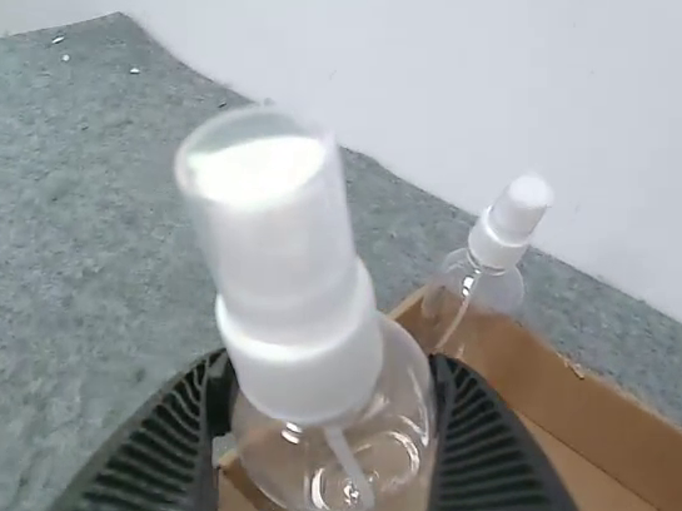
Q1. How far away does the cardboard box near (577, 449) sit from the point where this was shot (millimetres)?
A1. Roughly 294 mm from the viewpoint.

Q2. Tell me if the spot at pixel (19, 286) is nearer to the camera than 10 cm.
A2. no

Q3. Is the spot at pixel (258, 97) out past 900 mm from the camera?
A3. no

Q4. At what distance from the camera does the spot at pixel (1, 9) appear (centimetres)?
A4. 71 cm from the camera.

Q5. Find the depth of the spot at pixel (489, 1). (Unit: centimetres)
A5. Roughly 38 cm.

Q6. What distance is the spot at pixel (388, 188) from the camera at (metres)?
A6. Close to 0.46 m.

